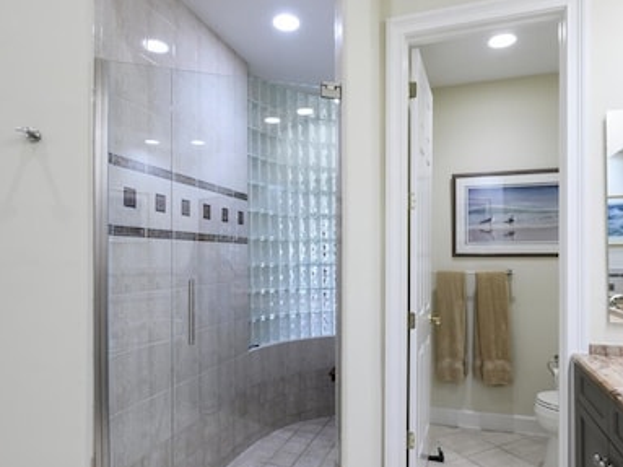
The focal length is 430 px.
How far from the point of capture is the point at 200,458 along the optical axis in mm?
2197

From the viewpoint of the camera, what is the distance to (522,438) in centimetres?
290

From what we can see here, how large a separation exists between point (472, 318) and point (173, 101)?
2.50 meters

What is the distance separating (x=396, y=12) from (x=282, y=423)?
251cm

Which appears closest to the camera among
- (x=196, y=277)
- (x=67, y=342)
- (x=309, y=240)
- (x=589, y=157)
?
(x=67, y=342)

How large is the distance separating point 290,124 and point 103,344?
1647 mm

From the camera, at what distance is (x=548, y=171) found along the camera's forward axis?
3.07m

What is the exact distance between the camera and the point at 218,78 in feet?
7.92

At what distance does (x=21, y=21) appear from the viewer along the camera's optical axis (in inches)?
60.3

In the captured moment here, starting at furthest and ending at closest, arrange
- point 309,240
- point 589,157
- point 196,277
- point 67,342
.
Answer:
point 309,240
point 196,277
point 589,157
point 67,342

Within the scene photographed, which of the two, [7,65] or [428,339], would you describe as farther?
[428,339]

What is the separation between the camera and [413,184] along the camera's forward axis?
81.7 inches

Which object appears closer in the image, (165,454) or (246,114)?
(165,454)

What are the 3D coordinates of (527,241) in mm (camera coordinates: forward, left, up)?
(3083, -1579, -69)

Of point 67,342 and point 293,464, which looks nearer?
point 67,342

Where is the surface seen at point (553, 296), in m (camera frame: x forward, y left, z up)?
(2.99, -1.73, -0.46)

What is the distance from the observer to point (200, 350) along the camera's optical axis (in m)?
2.26

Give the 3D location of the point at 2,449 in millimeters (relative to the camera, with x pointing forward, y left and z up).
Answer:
(1413, 1026, -724)

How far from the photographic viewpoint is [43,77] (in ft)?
5.04

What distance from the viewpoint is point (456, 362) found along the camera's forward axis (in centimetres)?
311

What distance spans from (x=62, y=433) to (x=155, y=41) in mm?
1787

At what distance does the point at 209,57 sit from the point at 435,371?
267 cm

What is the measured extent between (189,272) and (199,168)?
552mm
